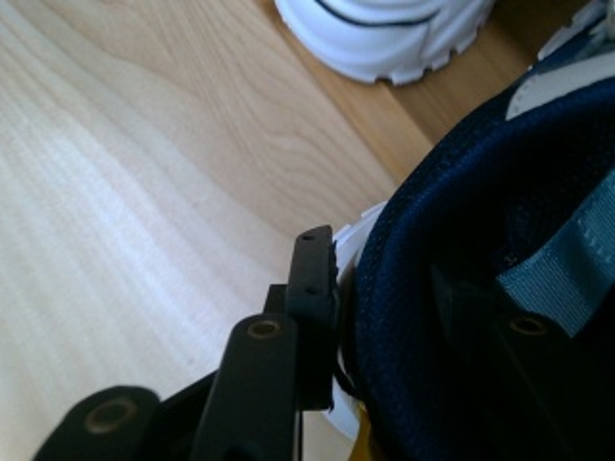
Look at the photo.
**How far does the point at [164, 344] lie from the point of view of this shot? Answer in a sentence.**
The camera is 17.7 cm from the point at [164, 344].

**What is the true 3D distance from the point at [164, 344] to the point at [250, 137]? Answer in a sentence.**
It's about 9.5 cm.

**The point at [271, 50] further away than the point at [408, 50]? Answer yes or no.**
yes

